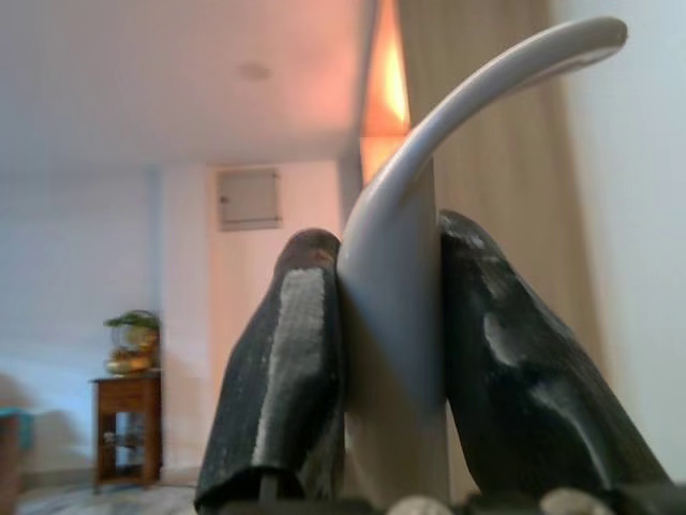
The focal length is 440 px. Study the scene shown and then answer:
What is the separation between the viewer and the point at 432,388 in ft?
0.248

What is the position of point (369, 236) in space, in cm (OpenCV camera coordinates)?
(0.4, -0.2, 7.4)

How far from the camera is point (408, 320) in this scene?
0.238 feet

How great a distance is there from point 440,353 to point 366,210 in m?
0.028

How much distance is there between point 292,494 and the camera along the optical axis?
0.244 ft

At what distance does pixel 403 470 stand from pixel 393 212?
4.6 cm

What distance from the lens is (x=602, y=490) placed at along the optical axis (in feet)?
0.240

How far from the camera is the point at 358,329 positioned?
0.073 meters

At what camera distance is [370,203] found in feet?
0.246

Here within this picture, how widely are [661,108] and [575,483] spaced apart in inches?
36.35

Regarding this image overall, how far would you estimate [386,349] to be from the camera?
7.3 cm

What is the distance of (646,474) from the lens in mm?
74

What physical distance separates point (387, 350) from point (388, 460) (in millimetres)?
21

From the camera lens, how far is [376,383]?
2.94 inches

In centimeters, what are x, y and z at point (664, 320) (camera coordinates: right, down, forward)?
(60.5, 13.3, 81.4)

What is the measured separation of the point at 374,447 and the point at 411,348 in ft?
0.065

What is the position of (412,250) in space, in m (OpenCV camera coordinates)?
(0.012, 0.000, 0.073)
